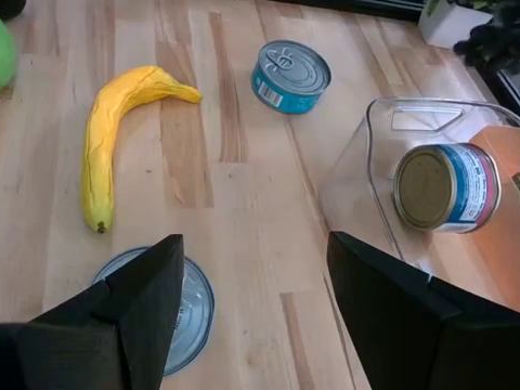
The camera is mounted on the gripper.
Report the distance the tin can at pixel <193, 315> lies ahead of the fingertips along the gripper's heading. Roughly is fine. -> 10 centimeters
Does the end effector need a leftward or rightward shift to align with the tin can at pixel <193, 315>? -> left
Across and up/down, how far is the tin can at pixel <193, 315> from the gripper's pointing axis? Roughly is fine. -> left 4 centimeters, down 10 centimeters
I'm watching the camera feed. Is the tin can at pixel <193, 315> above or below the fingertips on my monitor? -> below
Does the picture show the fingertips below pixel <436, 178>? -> yes
